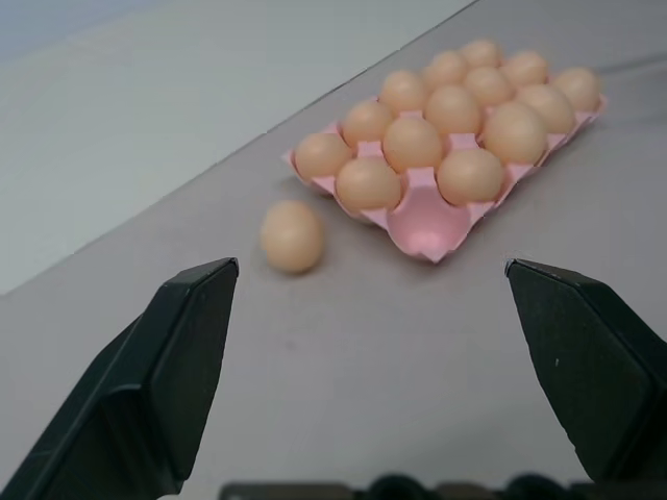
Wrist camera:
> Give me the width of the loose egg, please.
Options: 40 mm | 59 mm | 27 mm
40 mm
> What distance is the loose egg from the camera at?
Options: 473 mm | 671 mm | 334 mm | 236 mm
236 mm
